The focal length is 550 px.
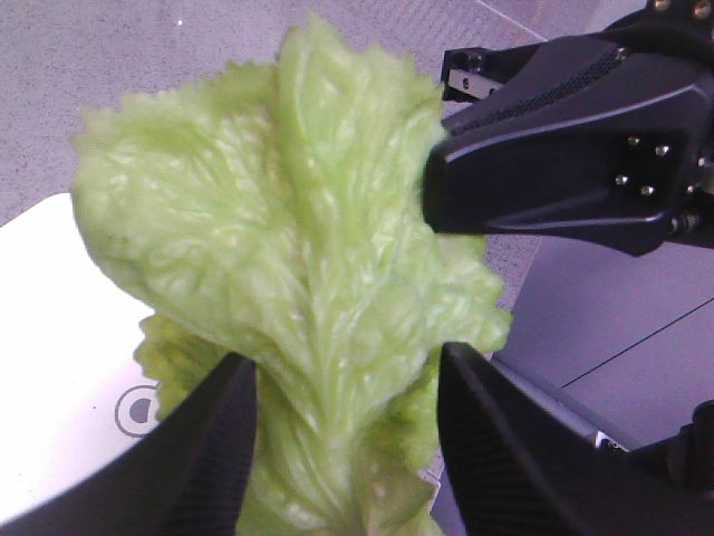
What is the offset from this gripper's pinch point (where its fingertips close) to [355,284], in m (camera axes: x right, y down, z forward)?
(0.002, -0.021, 0.002)

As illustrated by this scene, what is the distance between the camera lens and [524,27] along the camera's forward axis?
86.6 centimetres

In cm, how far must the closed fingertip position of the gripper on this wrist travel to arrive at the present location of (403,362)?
1.4

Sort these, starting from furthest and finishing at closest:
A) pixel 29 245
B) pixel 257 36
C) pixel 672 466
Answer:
pixel 257 36
pixel 672 466
pixel 29 245

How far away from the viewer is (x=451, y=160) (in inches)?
5.23

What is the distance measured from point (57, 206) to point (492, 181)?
0.41 m

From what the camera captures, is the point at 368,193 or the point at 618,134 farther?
the point at 618,134

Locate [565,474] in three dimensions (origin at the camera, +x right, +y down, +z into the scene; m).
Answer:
(0.028, 0.029, 0.071)

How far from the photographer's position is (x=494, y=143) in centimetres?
13.7

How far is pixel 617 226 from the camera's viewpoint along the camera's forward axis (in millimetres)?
158

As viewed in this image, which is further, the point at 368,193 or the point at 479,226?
the point at 479,226

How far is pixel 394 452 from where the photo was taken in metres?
0.13

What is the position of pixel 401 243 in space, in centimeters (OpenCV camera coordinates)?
(1.4, 0.0, 13.4)

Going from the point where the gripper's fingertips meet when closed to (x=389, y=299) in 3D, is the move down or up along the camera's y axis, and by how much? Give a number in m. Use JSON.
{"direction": "up", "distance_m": 0.018}

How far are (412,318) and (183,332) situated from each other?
0.184ft

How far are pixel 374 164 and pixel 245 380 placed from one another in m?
0.06

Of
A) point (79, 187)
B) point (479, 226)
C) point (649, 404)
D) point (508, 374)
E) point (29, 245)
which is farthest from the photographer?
point (508, 374)

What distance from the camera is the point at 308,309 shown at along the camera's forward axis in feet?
0.39

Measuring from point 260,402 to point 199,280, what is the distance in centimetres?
3.3

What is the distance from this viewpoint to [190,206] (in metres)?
0.12

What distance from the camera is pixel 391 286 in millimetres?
127

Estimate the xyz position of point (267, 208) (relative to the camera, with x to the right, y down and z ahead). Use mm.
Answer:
(-17, -8, 124)

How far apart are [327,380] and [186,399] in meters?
0.03

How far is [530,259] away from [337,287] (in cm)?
49.7

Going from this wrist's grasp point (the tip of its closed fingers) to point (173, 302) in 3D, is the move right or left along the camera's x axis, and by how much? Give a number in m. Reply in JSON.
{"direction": "left", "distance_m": 0.037}

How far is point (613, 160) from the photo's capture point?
0.531ft

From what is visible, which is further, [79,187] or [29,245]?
[29,245]
